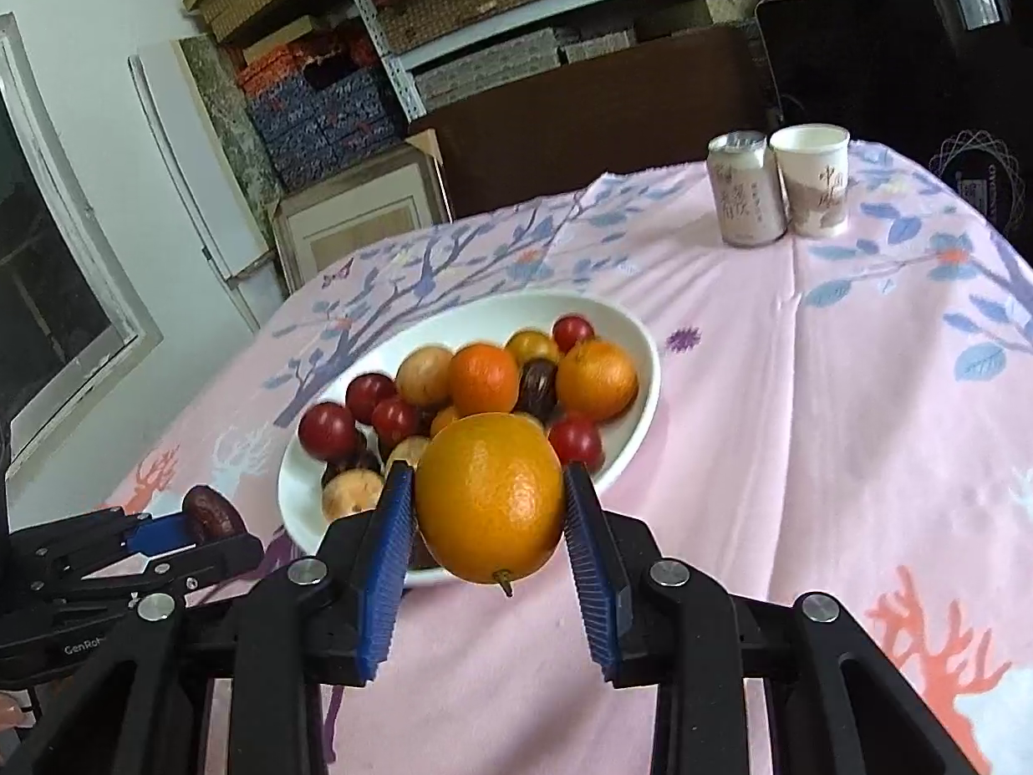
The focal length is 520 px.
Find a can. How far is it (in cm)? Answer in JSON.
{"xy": [740, 159], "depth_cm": 37.2}
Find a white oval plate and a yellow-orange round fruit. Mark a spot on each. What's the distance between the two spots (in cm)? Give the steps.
White oval plate: pixel (494, 317), depth: about 41.6 cm
Yellow-orange round fruit: pixel (489, 498), depth: about 10.3 cm
Offset across the image: about 5.5 cm
Depth offset = 41.6 - 10.3 = 31.3 cm
Total distance = sqrt(offset across the image^2 + depth offset^2) = sqrt(5.5^2 + 31.3^2) = 31.8 cm
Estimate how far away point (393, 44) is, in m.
1.192
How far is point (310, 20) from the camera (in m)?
1.366
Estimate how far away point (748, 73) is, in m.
0.933
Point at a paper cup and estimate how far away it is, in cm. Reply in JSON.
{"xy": [810, 151], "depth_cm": 33.0}
